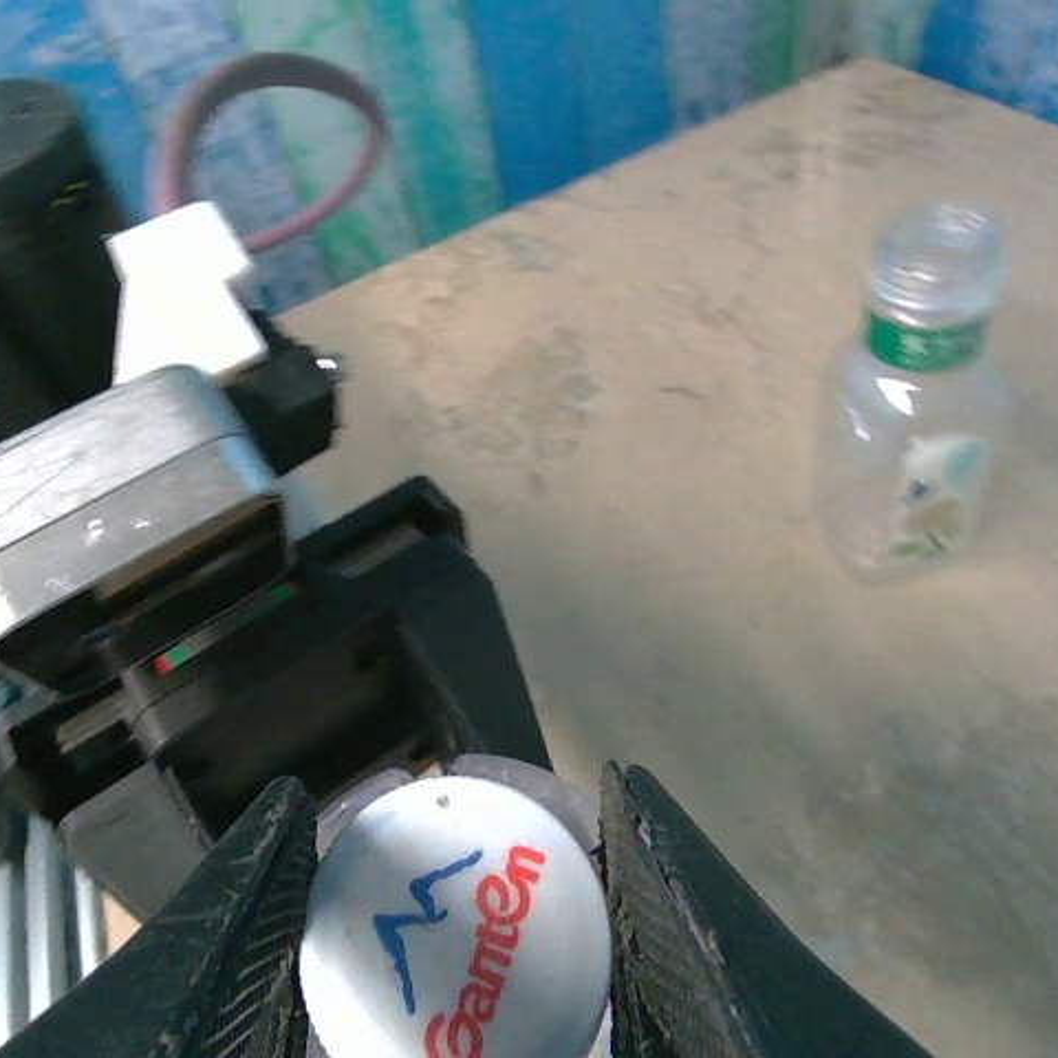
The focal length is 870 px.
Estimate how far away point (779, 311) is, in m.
0.519
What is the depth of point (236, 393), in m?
0.120
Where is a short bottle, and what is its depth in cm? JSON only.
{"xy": [915, 413], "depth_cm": 31.5}
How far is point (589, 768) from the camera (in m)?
0.363
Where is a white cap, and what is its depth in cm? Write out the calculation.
Position in the image: (455, 942)
Opposite edges: (309, 916), (607, 916)
Size in pixels = 607 - 309 = 298 px
Real size ~ 2.9 cm
Distance = focal length * real size / size in pixels = 870 * 2.9 / 298 = 8.5 cm
